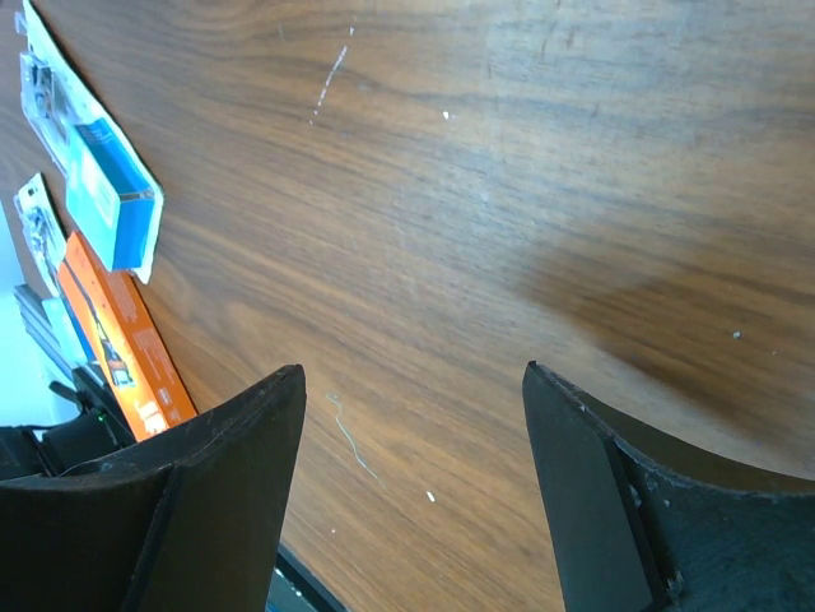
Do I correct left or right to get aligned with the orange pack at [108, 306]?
Easy: left.
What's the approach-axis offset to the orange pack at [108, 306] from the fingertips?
The orange pack at [108, 306]: 0.173 metres.
